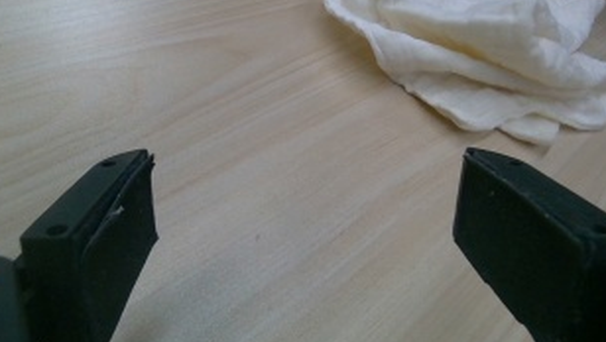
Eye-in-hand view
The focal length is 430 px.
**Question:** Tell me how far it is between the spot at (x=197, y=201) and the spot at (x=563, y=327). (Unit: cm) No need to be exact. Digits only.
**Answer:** 11

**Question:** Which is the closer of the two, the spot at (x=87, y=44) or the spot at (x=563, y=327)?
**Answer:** spot at (x=563, y=327)

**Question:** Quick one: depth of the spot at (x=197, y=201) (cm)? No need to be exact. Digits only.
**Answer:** 15

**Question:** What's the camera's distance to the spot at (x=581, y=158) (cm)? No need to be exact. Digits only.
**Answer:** 23

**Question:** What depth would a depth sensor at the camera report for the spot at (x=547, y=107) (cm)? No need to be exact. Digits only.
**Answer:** 24

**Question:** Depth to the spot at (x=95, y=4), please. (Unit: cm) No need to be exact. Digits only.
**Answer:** 20

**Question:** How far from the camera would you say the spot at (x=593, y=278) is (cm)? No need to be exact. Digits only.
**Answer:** 7

